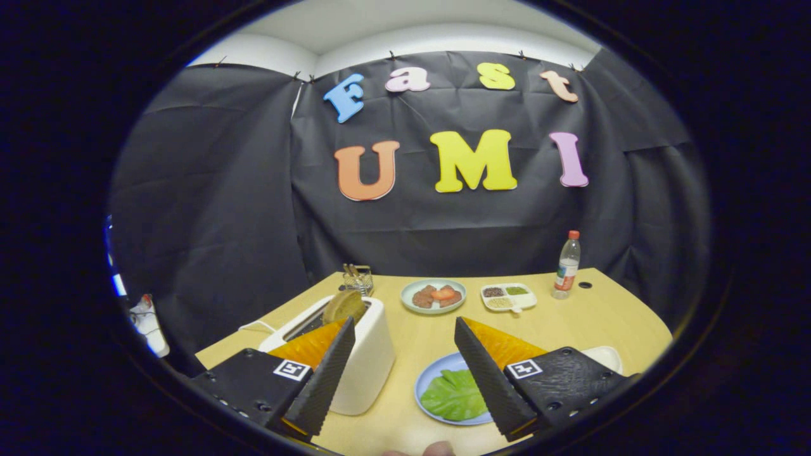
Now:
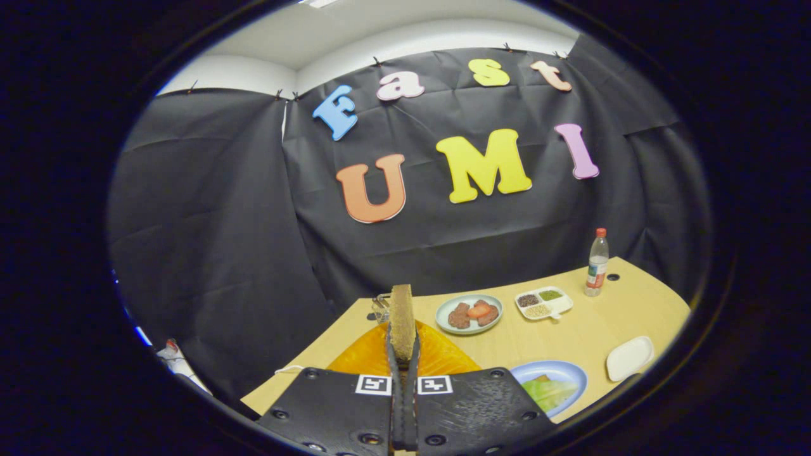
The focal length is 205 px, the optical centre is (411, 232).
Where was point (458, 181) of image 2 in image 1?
[445, 172]
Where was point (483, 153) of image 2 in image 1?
[473, 149]
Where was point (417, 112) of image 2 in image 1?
[419, 105]
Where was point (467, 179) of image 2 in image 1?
[455, 172]
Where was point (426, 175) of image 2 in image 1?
[417, 163]
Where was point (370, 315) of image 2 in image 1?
[342, 286]
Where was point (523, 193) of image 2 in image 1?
[506, 192]
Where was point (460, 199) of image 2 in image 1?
[445, 189]
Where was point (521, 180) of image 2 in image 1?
[507, 179]
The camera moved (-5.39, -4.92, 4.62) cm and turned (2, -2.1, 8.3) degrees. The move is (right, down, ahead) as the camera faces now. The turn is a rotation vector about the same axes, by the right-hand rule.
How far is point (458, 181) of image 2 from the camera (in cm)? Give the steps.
Match in image 1: (445, 172)
Lens distortion: too large to triangulate
Estimated depth ≈ 81.0 cm
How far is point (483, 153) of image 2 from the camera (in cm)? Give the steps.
Match in image 1: (473, 149)
Lens distortion: too large to triangulate
Estimated depth ≈ 76.1 cm
